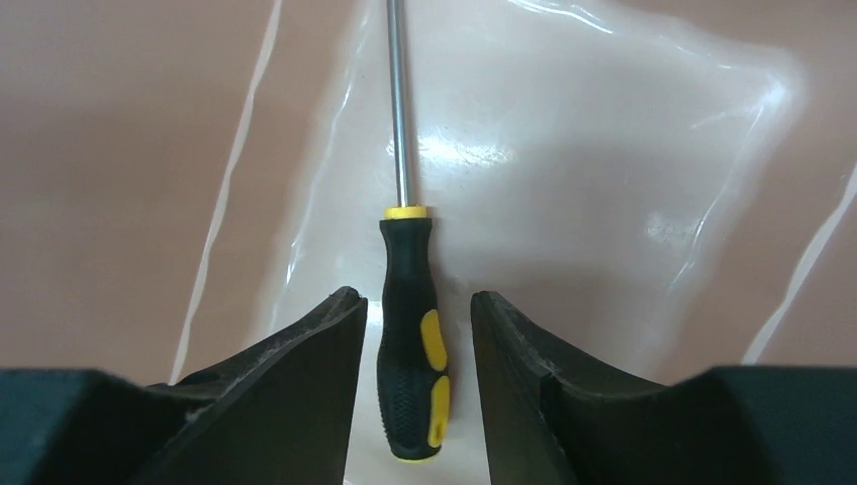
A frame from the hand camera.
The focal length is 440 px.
By how much should the gripper move forward to bring its tips level with the salmon-pink bin at (606,153)? -> 4.8 centimetres
Does the end effector have to travel left to line up with the salmon-pink bin at (606,153)? (yes/no) -> no
How far are the gripper fingertips from the screwdriver at (409,334)? -> 2.5 centimetres
